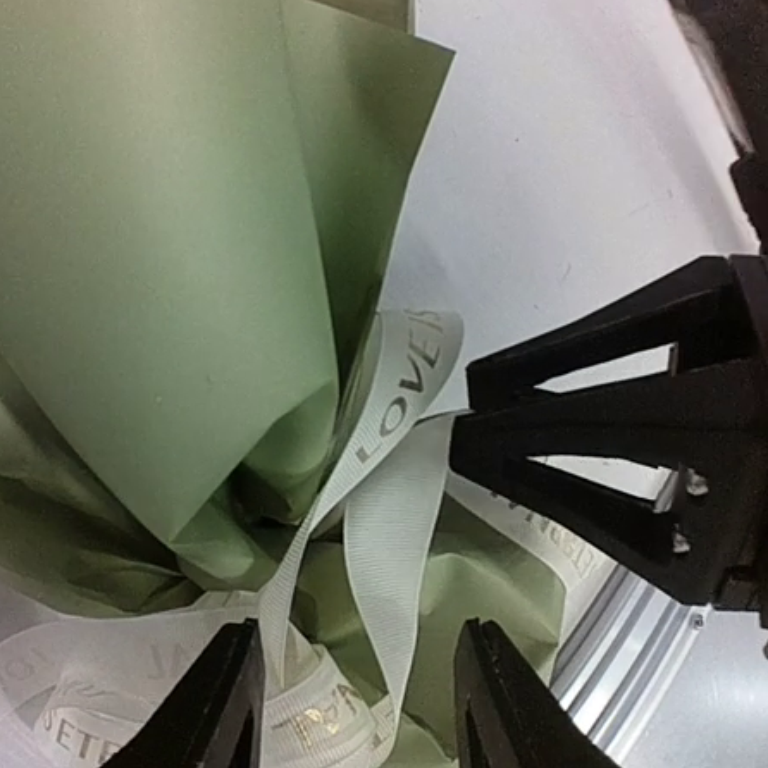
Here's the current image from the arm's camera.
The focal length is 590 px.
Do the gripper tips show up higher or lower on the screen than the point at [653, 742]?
Higher.
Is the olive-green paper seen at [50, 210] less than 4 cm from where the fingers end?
Nope.
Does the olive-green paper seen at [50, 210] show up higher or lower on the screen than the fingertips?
Higher.
